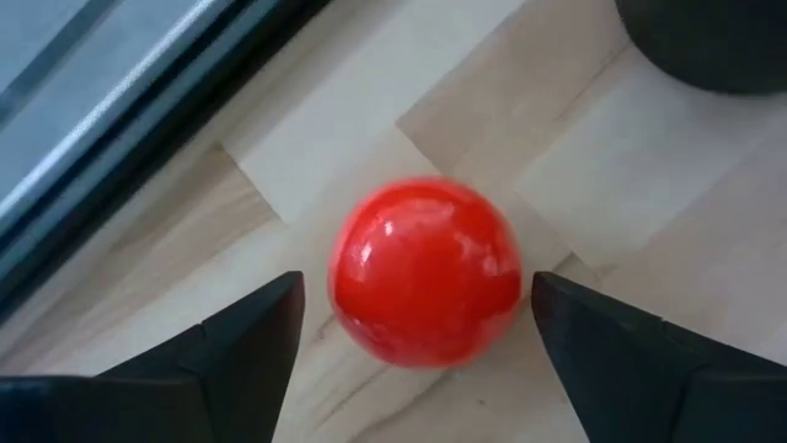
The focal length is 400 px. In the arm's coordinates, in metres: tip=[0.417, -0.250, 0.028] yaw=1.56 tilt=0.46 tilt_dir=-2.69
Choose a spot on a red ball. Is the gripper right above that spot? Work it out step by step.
Red ball: at (424, 272)
Where the gripper would land: (430, 286)
Error right in the picture ≈ -0.001 m
Error up in the picture ≈ 0.005 m
Picture right, in the arm's axes = (cos(yaw), sin(yaw)) = (cos(1.56), sin(1.56)) = (0.011, 1.000)
Picture up, in the arm's axes = (-sin(yaw), cos(yaw)) = (-1.000, 0.011)
Move = error right · picture right + error up · picture up = -0.001 · (0.011, 1.000) + 0.005 · (-1.000, 0.011) = (-0.005, -0.001) m
New position = tip + move = (0.417, -0.250) + (-0.005, -0.001) = (0.412, -0.251) m
Length of the move = √((-0.005)² + (-0.001)²) = 0.005 m
Lined up (within 0.02 m)? 0.005 < 0.02, so yes
